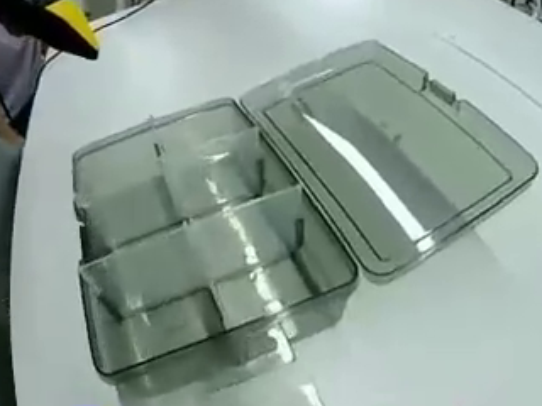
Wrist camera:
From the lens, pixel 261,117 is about 243 mm away.
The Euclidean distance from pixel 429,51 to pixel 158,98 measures 354 mm.
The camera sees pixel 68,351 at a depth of 168 mm.
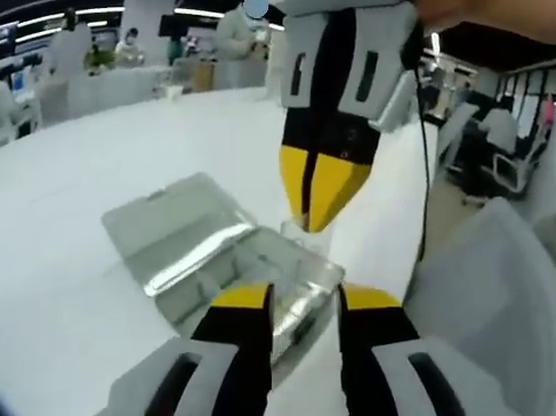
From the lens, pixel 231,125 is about 752 mm away.
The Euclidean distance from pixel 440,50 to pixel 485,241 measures 5580 mm.
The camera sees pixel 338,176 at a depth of 112 mm.
